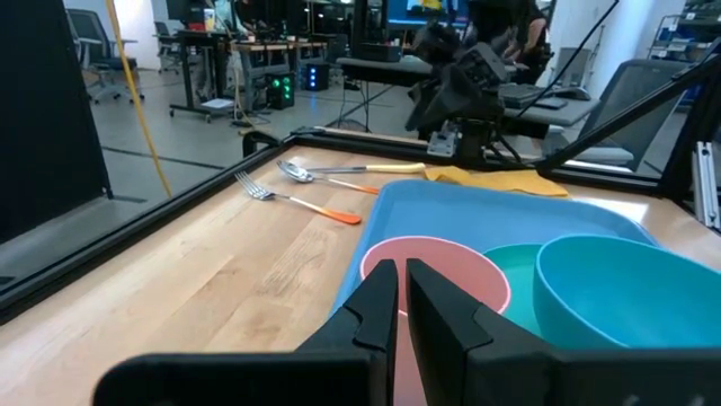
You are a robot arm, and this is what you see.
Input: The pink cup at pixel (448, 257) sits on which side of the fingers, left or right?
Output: Right.
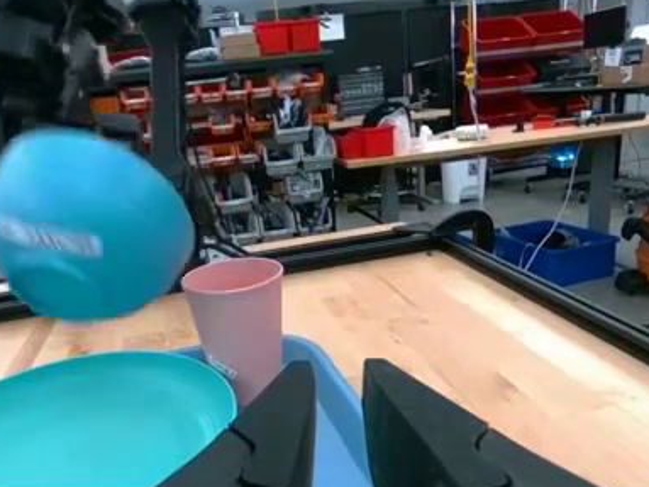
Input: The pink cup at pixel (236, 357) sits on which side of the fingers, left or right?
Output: Left.
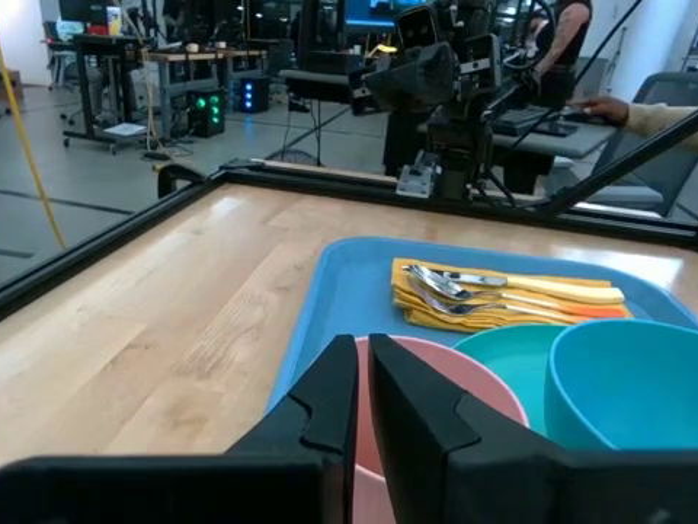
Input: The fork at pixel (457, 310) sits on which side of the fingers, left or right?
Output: Right.
